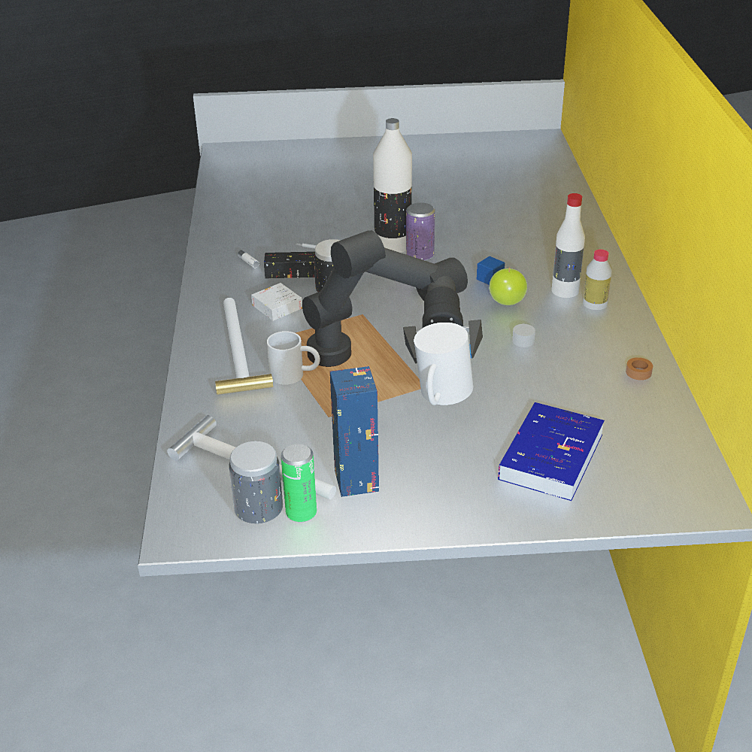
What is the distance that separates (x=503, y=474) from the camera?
1.89m

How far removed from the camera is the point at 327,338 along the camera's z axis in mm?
2156

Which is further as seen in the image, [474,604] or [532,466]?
[474,604]

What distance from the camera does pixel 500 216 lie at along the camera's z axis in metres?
2.68

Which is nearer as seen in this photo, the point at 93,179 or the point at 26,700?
the point at 26,700

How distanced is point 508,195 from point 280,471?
1198 millimetres

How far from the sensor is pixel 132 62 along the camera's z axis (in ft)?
13.52

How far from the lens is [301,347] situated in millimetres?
2112

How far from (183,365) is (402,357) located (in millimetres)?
444

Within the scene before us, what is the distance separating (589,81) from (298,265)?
928mm

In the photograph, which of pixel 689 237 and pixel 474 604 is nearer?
pixel 689 237

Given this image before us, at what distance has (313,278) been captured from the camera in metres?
2.46

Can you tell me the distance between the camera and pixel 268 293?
7.725ft

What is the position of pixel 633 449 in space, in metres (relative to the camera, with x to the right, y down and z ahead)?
(0.467, 0.133, 1.962)

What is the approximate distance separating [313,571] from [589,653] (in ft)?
2.33

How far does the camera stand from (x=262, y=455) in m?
1.78

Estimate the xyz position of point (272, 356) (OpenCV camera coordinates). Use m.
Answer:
(-0.201, -0.039, 2.102)
